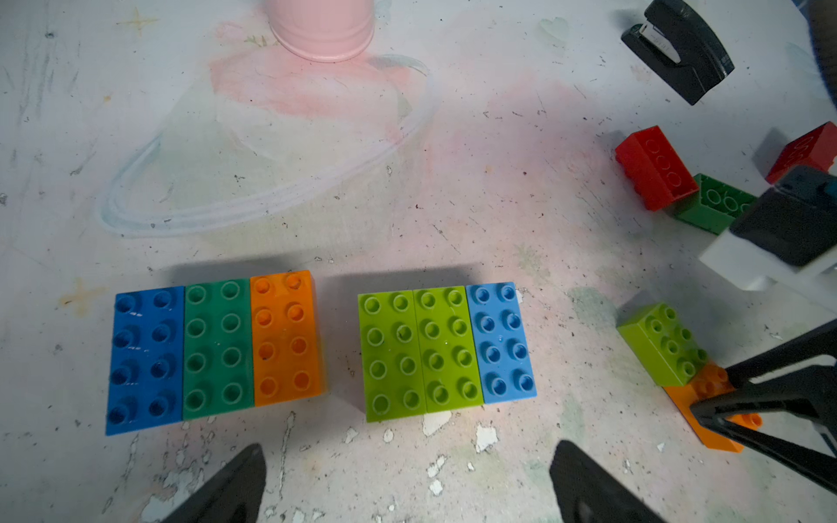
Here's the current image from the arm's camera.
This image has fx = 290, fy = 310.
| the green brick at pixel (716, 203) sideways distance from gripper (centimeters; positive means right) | +25.6 |
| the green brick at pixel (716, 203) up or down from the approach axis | up |
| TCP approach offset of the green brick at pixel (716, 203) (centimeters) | 18.2 |
